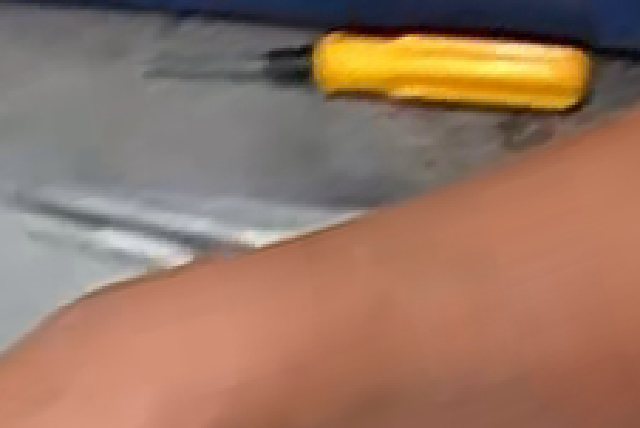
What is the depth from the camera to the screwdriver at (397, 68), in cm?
48.7
